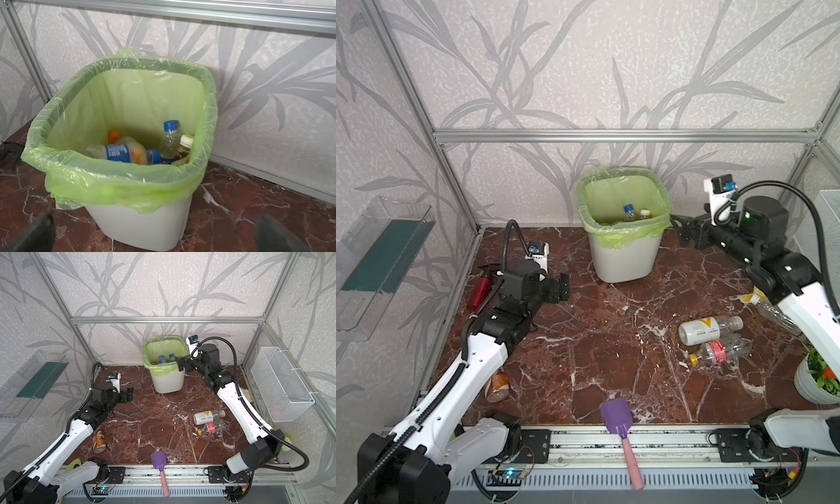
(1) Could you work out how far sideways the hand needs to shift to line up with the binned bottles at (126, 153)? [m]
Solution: 0.045 meters left
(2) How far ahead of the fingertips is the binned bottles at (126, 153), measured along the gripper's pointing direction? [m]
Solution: 0.266 meters
